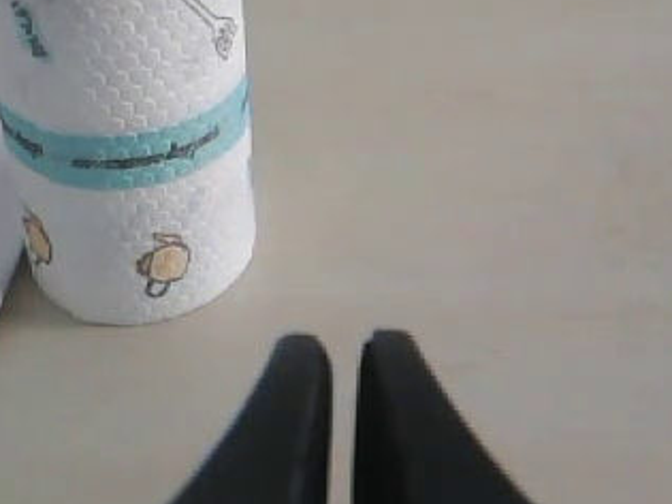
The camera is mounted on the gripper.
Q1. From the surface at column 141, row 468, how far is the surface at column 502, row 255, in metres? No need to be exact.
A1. About 0.15 m apart.

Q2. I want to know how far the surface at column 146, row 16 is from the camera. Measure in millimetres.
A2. Close to 301 mm.

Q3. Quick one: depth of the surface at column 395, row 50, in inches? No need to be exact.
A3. Roughly 20 in from the viewpoint.

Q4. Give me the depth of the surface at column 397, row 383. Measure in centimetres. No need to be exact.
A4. That's 11 cm.

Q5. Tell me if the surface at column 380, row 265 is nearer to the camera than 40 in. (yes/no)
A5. yes

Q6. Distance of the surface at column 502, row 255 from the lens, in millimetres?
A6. Looks like 399 mm.

